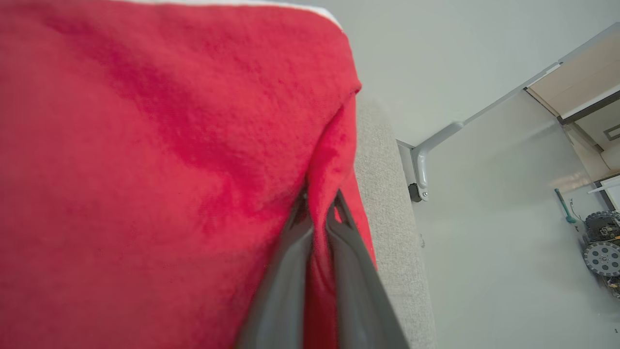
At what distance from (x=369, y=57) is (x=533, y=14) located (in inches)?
13.12

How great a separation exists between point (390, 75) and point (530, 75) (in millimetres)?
355

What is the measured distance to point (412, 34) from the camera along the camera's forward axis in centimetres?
51.2

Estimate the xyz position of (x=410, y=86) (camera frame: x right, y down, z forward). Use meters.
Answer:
(0.269, -0.231, 0.629)

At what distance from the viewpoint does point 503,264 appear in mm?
1029

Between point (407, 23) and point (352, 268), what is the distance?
579 mm

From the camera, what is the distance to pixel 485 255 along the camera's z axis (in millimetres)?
992

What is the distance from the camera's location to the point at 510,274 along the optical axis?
3.353 feet

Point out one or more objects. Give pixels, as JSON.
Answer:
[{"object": "wheeled machine", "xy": [600, 247]}, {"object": "red garment", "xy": [159, 160]}]

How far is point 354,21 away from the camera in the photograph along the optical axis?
49.3cm

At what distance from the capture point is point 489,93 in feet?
2.097

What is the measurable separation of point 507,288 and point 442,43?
3.391ft

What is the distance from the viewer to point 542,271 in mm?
1131

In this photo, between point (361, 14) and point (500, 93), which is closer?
point (361, 14)

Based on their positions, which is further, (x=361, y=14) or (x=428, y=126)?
(x=428, y=126)

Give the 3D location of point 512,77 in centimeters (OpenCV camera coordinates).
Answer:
(51.8, -24.4, 59.1)

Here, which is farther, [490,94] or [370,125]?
[490,94]

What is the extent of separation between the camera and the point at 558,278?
1.135 meters
